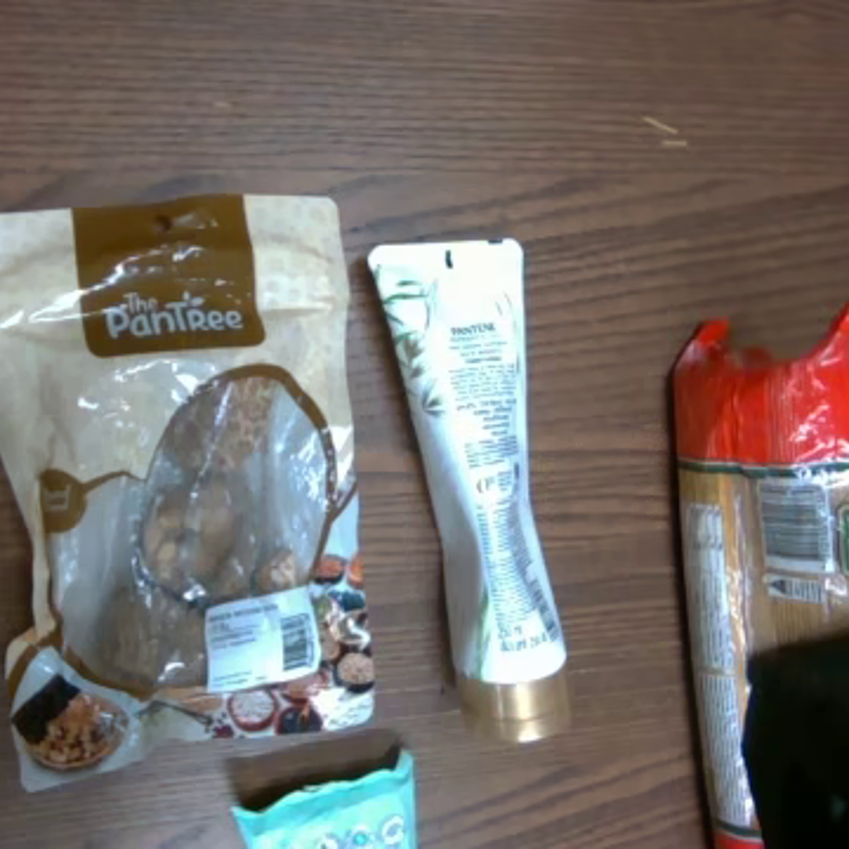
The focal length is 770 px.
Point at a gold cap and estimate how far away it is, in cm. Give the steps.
Location: (512, 711)
Endpoints: (464, 710), (568, 705)
Apparent span = √((568 - 464)² + (710 - 705)²) = 104 px
Physical span ≈ 4.3 cm
Depth = focal length × physical span / apparent span = 770 × 4.3 / 104 = 31.8 cm
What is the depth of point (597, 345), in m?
0.366
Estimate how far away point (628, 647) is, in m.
0.375
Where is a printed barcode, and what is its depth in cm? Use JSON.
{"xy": [791, 503], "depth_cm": 32.7}
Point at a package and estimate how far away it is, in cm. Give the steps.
Location: (156, 314)
Endpoints: (146, 205), (192, 738)
Apparent span = √((192 - 146)² + (738 - 205)²) = 535 px
Physical span ≈ 21.7 cm
Depth = focal length × physical span / apparent span = 770 × 21.7 / 535 = 31.2 cm
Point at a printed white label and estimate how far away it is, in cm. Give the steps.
Location: (262, 628)
Endpoints: (207, 651), (316, 629)
Apparent span = √((316 - 207)² + (651 - 629)²) = 111 px
Physical span ≈ 4.6 cm
Depth = focal length × physical span / apparent span = 770 × 4.6 / 111 = 31.9 cm
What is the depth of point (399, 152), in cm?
34.3
